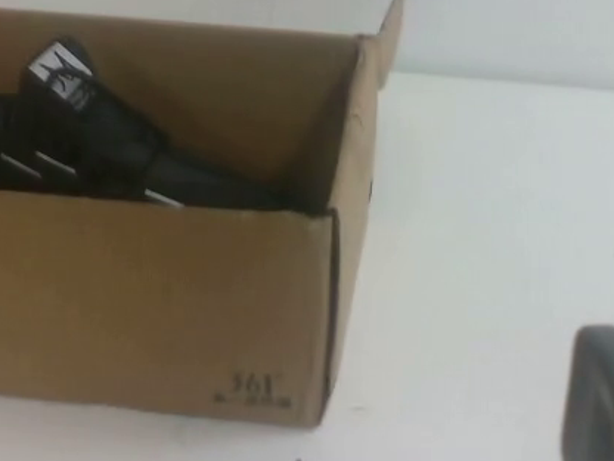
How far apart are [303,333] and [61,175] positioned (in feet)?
0.670

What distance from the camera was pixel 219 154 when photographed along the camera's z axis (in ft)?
1.888

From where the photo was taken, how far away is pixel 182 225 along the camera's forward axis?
35.1 cm

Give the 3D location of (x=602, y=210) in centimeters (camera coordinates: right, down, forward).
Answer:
(18.6, -1.3, 56.5)

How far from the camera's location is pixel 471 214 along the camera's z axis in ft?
1.839

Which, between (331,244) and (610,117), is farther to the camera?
(610,117)

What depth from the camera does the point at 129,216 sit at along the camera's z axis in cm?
35.4

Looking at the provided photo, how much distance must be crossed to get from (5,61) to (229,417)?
0.938 ft

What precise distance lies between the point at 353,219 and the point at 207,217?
99 millimetres

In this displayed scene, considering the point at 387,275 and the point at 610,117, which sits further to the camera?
the point at 610,117

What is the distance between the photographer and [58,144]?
0.505 m

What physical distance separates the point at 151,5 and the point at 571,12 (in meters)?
0.380

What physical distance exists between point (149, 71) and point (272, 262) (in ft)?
0.793

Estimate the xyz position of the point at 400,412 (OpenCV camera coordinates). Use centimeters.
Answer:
(4.4, 8.5, 41.8)

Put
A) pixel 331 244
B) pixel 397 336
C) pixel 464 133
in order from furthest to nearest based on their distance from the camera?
pixel 464 133 > pixel 397 336 > pixel 331 244

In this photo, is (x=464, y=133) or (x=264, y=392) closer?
(x=264, y=392)

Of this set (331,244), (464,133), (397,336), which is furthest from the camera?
(464,133)

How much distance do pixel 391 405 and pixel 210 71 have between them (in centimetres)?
24.1

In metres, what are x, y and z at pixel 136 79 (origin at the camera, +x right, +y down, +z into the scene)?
(-0.107, -0.095, 0.553)

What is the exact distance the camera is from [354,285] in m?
0.500

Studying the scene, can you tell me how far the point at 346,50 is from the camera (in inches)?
20.51

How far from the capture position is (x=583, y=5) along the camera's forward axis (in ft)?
2.406

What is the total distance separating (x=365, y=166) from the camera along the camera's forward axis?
0.482m
